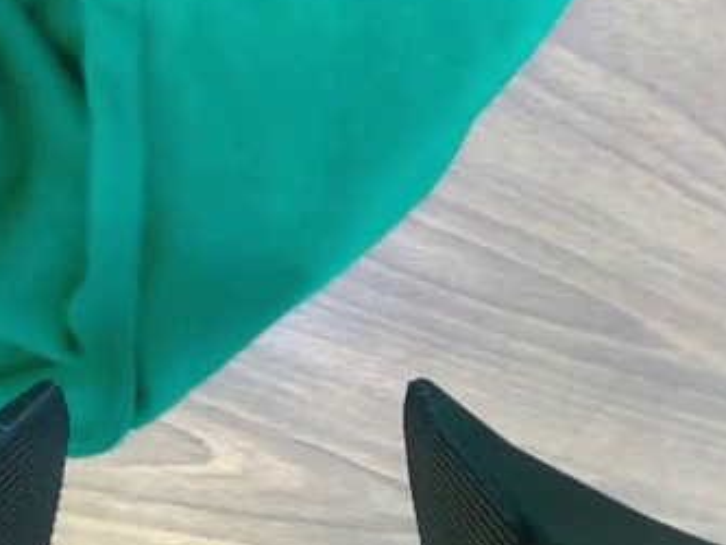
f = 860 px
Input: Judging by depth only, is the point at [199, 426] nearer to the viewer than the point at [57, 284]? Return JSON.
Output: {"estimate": false}
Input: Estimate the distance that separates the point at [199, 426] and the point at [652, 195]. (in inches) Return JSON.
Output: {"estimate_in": 5.3}
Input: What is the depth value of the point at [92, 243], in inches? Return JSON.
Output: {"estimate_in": 6.6}
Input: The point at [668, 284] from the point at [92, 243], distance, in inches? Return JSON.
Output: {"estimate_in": 6.3}
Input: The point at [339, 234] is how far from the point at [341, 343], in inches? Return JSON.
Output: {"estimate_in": 1.8}
